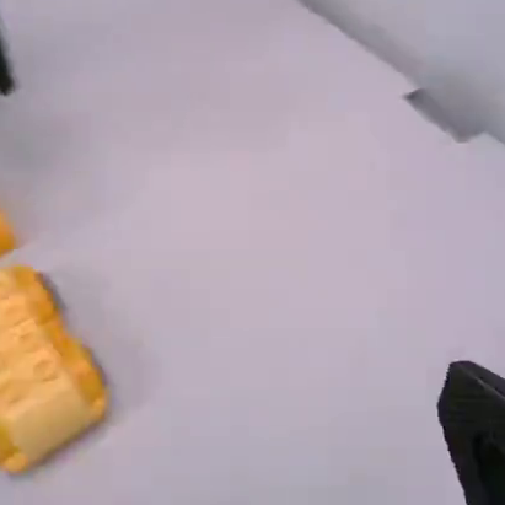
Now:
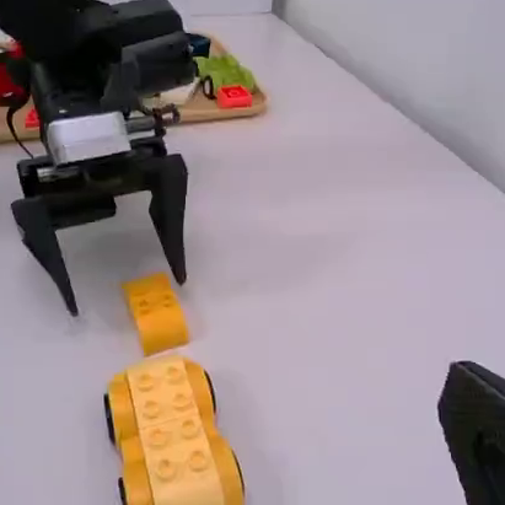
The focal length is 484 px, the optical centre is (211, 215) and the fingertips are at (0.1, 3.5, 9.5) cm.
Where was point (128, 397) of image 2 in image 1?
out of view
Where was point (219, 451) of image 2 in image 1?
[68, 353]
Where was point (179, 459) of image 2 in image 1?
[21, 376]
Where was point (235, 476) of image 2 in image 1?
[91, 372]
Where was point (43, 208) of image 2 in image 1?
out of view
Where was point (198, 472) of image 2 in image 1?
[46, 382]
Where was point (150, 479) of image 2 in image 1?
out of view
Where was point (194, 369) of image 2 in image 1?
[25, 275]
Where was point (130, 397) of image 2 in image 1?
out of view
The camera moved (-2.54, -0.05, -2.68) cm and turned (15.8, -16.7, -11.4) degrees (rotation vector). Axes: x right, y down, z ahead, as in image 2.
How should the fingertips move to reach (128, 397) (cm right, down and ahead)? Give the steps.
In image 1: out of view, so can't triangulate
Depth by eye ≈ 25.9 cm
Right of the camera = (x - centre x) · depth / focal length = (128 - 211) · 25.9 / 484 = -4.4 cm
Down from the camera = (y - centre y) · depth / focal length = (397 - 215) · 25.9 / 484 = 9.7 cm
Offset = (right, down, depth) - fingertips = (-4.4, 9.7, 25.9) - (0.1, 3.5, 9.5) = (-4.5, 6.2, 16.4) cm
Would the fingertips close on that exact spot? no
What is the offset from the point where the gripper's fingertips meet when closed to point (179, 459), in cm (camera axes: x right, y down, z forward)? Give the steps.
In image 1: (21, 376)
Lens distortion: small
Without the rotation = (21, 376) rotated by (-15.8, 16.7, 11.4) degrees = (115, 491)
Parallax in x = 115 - 179 = -64 px
Pixels from centre = 115 - 211 = -96 px
Depth = (focal length · move right - pixels from centre · move ahead) / parallax = (484 · (-2.54) - (-96) · (-2.68)) / (-64) = (-1229.36 - 257.28) / (-64) = -1486.64 / (-64) = 23.2 cm
Right of the camera = (x - centre x) · depth / focal length = (179 - 211) · 23.2 / 484 = -1.5 cm
Down from the camera = (y - centre y) · depth / focal length = (459 - 215) · 23.2 / 484 = 11.7 cm
Offset = (right, down, depth) - fingertips = (-1.5, 11.7, 23.2) - (0.1, 3.5, 9.5) = (-1.6, 8.2, 13.7) cm
Would the fingertips close on that exact spot? no
